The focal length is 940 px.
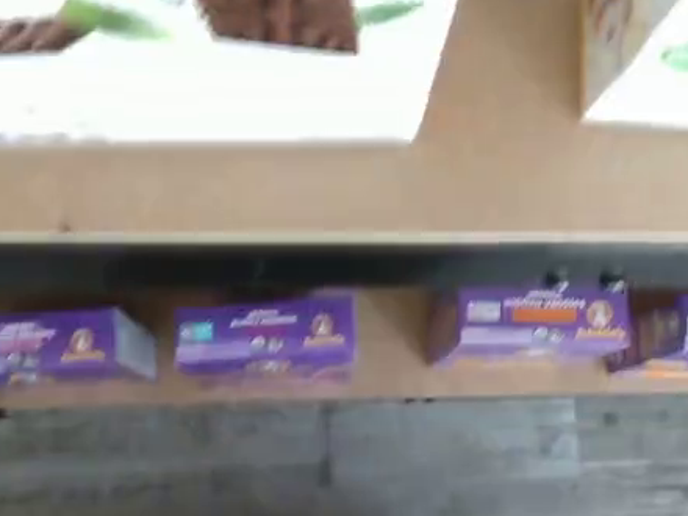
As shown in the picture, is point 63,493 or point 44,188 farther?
point 63,493

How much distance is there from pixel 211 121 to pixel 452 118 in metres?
0.077

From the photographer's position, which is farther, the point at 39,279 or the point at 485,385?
the point at 485,385

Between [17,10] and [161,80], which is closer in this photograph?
[17,10]

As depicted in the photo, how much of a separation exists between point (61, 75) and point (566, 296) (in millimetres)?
566

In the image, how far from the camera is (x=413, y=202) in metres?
0.290

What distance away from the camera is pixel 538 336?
733mm

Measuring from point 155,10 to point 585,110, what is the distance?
146 mm

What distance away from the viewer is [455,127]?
0.971 ft

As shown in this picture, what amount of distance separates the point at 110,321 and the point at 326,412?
1.074 feet

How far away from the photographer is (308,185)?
291 mm

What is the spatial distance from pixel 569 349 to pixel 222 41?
0.593 m

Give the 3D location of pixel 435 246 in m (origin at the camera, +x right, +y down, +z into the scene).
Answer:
(0.029, -0.004, 0.296)

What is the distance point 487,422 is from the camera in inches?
38.86

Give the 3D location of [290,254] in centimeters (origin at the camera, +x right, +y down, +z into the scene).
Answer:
(-1.7, -0.1, 30.5)

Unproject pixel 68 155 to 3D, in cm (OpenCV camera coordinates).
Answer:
(-8.3, -3.1, 29.0)

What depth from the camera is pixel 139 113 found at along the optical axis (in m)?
0.263

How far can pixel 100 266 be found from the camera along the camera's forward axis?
0.315m

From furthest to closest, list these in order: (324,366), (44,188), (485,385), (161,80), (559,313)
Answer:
(485,385), (324,366), (559,313), (44,188), (161,80)

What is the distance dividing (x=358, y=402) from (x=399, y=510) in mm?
118

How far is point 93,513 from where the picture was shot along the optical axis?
96.6 cm

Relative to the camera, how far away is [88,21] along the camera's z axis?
20.7 cm

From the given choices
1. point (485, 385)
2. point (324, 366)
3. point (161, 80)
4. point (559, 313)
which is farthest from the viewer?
point (485, 385)
